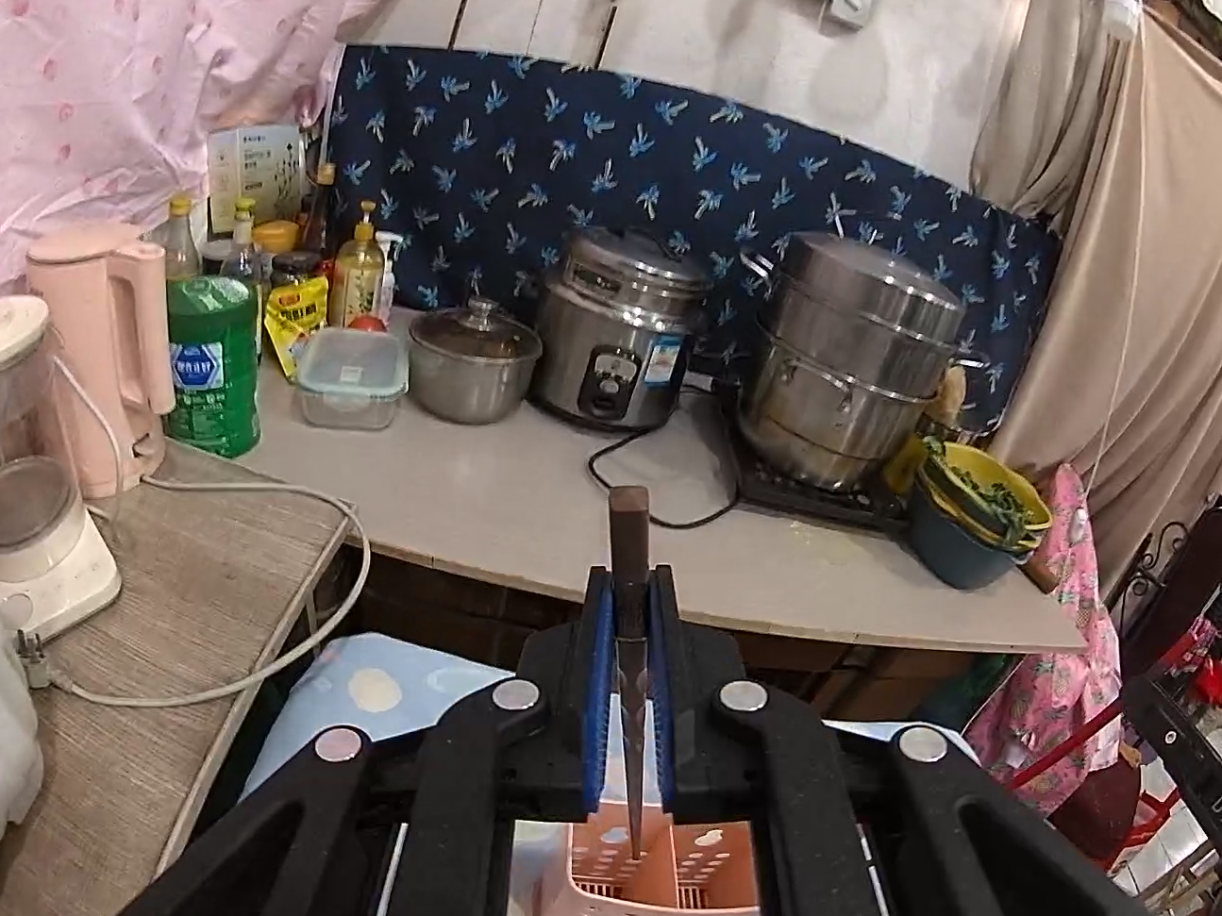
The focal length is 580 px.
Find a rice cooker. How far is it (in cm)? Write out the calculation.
Location: (620, 306)
Edges: (538, 309), (691, 348)
Size in the image = √((691 - 538)² + (348 - 309)²) = 158 px
Real size ≈ 22.5 cm
Distance from the camera = focal length × real size / size in the image = 580 × 22.5 / 158 = 82.6 cm
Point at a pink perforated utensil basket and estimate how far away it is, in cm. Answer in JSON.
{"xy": [594, 902], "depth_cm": 21.6}
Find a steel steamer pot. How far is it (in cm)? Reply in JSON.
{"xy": [856, 348], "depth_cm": 68.5}
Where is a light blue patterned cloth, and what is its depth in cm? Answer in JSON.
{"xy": [379, 685], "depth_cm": 43.1}
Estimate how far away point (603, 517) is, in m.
0.68
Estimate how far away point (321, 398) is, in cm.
63.5
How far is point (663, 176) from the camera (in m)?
0.93
